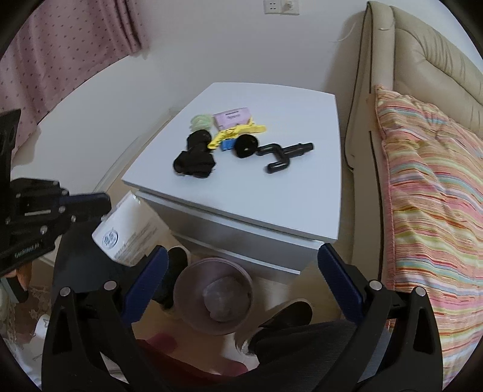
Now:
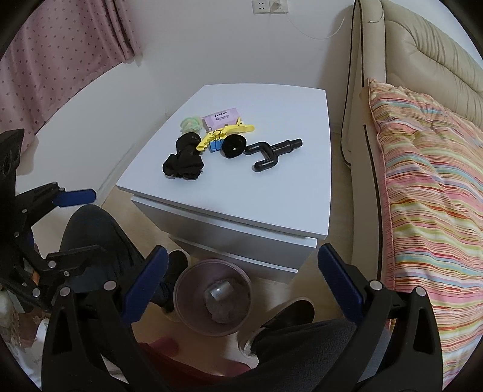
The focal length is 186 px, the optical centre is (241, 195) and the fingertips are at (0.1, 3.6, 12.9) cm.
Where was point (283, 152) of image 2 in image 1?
[294, 155]
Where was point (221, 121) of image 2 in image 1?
[232, 120]
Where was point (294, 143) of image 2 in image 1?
[306, 146]
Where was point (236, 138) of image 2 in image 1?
[248, 139]
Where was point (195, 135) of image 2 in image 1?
[206, 133]
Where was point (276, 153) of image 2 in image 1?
[288, 156]
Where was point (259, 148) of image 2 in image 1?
[271, 150]
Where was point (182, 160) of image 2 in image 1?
[193, 157]
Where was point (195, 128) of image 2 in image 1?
[206, 126]
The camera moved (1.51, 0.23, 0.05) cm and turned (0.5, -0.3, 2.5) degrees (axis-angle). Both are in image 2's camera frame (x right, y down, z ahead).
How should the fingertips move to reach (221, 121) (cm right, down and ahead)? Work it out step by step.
Same point in image 1: (232, 120)
Lens distortion: small
Without the rotation = (232, 120) rotated by (-0.5, 0.3, -2.5) degrees = (230, 122)
Disparity in x = 230 - 221 = 9 px, too small to triangulate
Depth ≈ 31.6 cm
Right of the camera ≈ -3.6 cm
Down from the camera ≈ -13.3 cm
Offset = (right, down, depth) - fingertips = (-3.6, -13.3, 31.6) - (0.1, 3.6, 12.9) = (-3.7, -16.9, 18.7) cm
Would the fingertips close on that exact spot? no
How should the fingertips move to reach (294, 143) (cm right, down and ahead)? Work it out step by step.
Same point in image 1: (306, 146)
Lens distortion: small
Without the rotation = (306, 146) rotated by (-0.5, 0.3, -2.5) degrees = (305, 145)
Disparity in x = 305 - 294 = 11 px
Pixels from centre = 305 - 241 = 64 px
Depth = (focal length · move right - pixels from centre · move ahead) / disparity = (186 · 1.51 - 64 · 0.05) / 11 = (280.86 - 3.2) / 11 = 277.66 / 11 = 25.2 cm
Right of the camera ≈ 7.6 cm
Down from the camera ≈ -7.6 cm
Offset = (right, down, depth) - fingertips = (7.6, -7.6, 25.2) - (0.1, 3.6, 12.9) = (7.5, -11.2, 12.3) cm
Would the fingertips close on that exact spot? no
